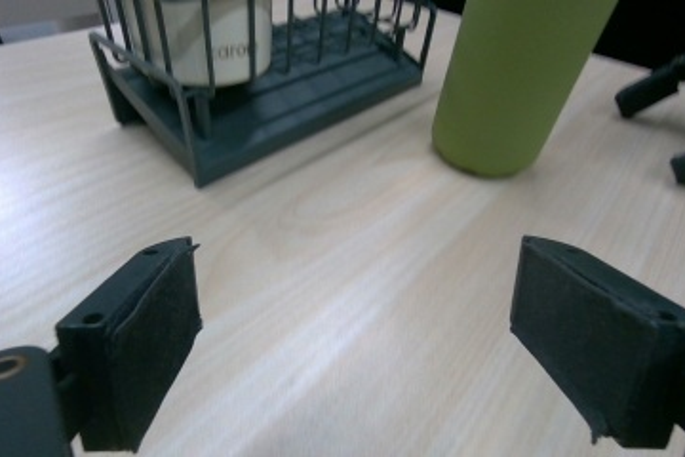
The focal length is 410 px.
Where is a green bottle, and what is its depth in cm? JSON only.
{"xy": [526, 40], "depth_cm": 20.0}
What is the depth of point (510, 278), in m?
0.200
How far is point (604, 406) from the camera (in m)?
0.070
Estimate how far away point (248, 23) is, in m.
0.205
